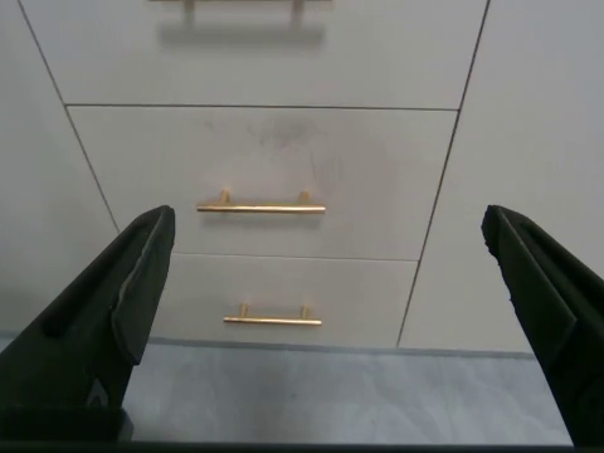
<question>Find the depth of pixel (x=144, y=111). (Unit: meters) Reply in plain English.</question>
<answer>In camera coordinates, pixel (x=144, y=111) has a depth of 0.413 m.</answer>
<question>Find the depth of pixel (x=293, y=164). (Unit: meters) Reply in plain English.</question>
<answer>In camera coordinates, pixel (x=293, y=164) has a depth of 0.454 m.</answer>
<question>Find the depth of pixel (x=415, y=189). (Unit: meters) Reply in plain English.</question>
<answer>In camera coordinates, pixel (x=415, y=189) has a depth of 0.475 m.</answer>
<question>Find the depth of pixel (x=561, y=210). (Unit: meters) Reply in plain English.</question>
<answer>In camera coordinates, pixel (x=561, y=210) has a depth of 0.493 m.</answer>
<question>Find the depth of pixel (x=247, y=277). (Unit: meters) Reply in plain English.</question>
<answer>In camera coordinates, pixel (x=247, y=277) has a depth of 0.603 m.</answer>
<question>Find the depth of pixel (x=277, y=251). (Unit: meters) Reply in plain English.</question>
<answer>In camera coordinates, pixel (x=277, y=251) has a depth of 0.559 m.</answer>
